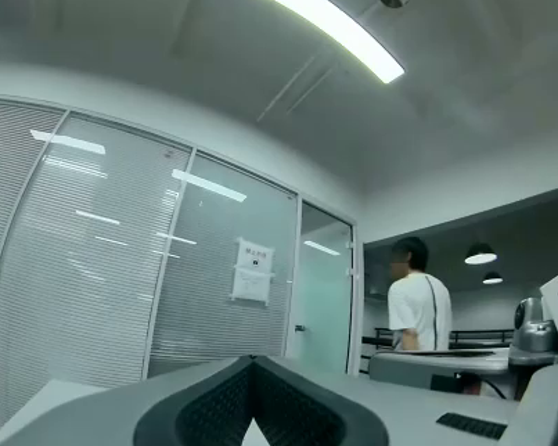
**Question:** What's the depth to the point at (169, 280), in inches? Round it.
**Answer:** About 46 in from the camera.

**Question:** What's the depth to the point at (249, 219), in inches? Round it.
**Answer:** About 67 in from the camera.

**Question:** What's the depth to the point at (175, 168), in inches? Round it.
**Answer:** About 57 in from the camera.

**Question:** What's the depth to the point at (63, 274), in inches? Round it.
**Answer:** About 31 in from the camera.

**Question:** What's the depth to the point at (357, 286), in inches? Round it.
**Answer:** About 91 in from the camera.

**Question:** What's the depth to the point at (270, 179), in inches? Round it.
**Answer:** About 76 in from the camera.

